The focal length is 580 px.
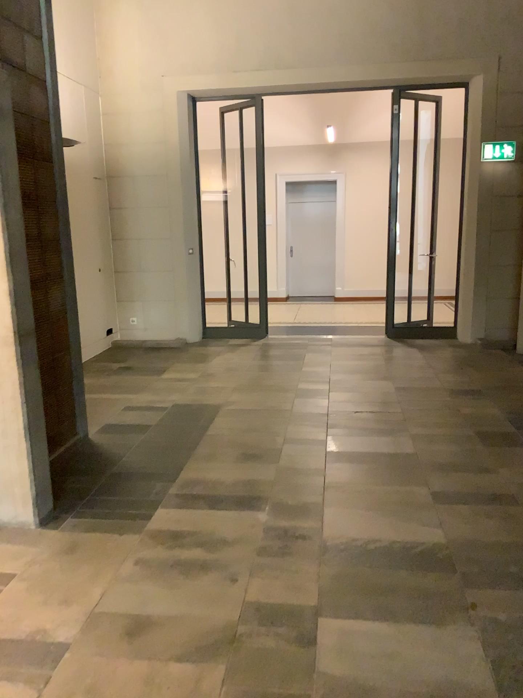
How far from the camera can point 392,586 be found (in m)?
2.44

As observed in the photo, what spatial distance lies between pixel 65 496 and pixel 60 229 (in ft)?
5.73

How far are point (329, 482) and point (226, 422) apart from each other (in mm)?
1304

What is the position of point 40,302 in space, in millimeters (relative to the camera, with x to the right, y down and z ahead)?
(-1441, -254, 3812)

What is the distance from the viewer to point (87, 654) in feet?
6.92

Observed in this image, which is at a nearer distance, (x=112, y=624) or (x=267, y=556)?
(x=112, y=624)

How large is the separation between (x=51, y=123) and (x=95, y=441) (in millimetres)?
2186

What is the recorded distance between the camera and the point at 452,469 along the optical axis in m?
3.58

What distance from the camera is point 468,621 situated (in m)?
2.22

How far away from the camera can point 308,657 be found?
2.06 m

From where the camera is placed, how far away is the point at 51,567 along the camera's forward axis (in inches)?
104

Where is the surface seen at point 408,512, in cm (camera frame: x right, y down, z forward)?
(78, 90, 305)

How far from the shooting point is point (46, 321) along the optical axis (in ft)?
12.6

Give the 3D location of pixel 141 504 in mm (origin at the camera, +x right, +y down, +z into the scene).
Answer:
(-661, 907, 3232)

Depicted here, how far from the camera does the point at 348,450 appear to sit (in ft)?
12.8

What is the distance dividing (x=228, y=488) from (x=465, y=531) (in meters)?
1.32

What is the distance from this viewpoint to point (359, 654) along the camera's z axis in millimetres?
2070

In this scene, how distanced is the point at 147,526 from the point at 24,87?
2.72m

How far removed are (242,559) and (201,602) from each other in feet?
1.14
